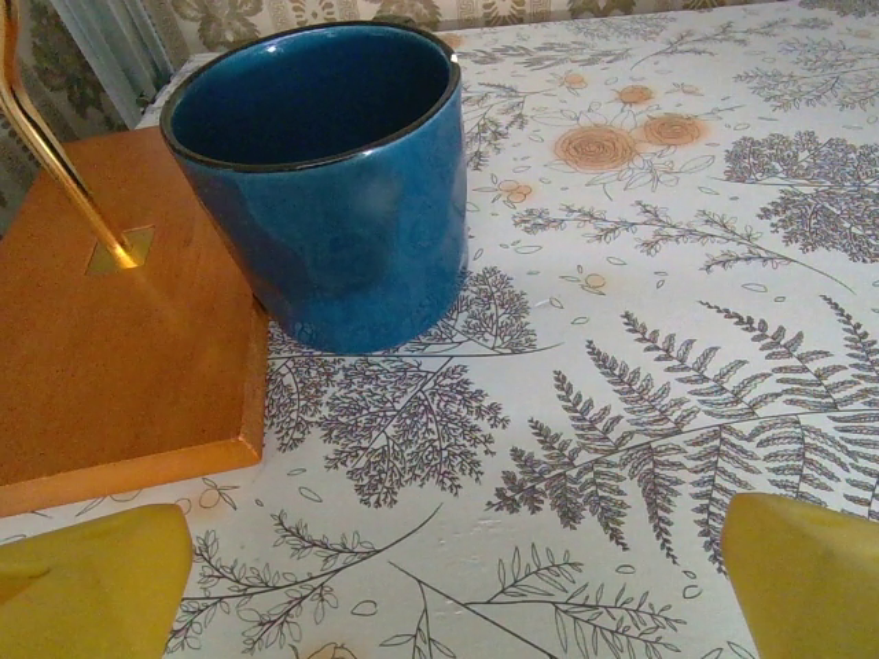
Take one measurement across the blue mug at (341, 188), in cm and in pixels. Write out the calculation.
True size ≈ 8.0 cm
Edge pixels: (199, 195), (466, 182)
Apparent size = √((466 − 199)² + (195 − 182)²) = 267 px
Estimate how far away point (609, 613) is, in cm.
13.9
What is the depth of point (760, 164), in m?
0.246
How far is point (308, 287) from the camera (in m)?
0.169
